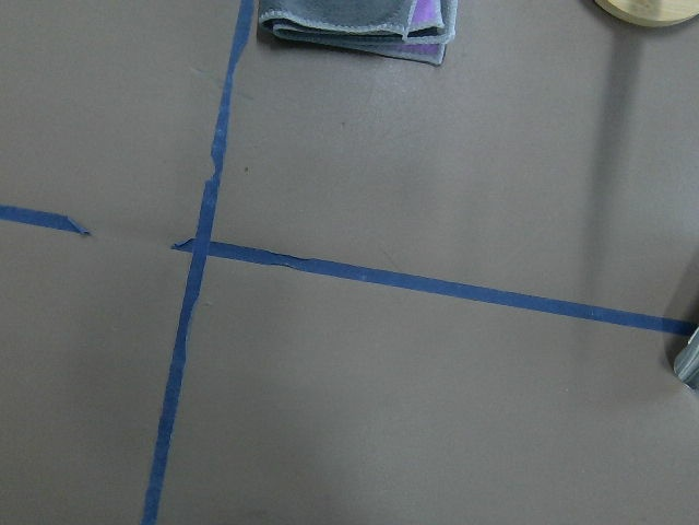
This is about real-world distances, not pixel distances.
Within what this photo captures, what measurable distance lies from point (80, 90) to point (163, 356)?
0.616 feet

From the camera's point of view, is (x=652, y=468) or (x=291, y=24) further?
(x=652, y=468)

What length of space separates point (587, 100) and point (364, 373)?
0.25m

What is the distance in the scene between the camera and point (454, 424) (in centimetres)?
35.0

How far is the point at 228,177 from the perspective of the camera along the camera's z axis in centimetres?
34.5

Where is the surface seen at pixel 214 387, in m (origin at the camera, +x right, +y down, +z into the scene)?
(-0.092, 0.085, 0.341)

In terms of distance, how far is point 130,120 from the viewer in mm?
342

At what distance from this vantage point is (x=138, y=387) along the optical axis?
1.106 ft

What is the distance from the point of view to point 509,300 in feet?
1.17

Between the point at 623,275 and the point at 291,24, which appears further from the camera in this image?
the point at 623,275

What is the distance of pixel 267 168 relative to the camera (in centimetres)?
34.7

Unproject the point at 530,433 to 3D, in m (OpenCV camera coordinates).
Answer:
(0.126, 0.121, 0.353)

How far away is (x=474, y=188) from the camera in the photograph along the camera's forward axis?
1.169ft

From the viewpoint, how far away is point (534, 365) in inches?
13.98

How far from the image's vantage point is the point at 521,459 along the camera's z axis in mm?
352

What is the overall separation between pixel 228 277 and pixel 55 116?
0.16 m

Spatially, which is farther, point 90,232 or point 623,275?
point 623,275

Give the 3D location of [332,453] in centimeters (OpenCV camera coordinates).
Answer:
(-1.2, 13.1, 34.4)

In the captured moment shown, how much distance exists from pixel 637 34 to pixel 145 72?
0.35 m

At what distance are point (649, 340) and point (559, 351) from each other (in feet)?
0.22

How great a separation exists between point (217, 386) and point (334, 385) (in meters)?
0.08
